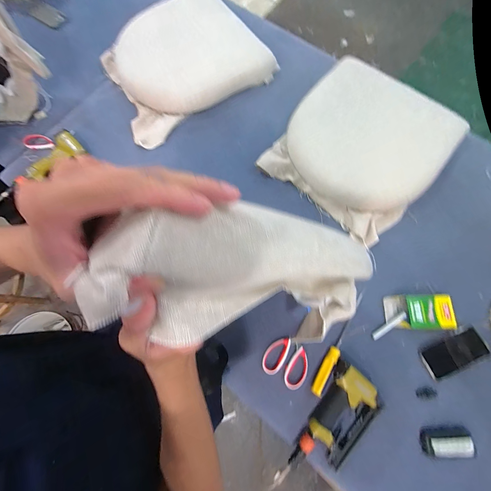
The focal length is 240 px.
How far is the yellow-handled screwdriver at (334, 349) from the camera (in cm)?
58.8
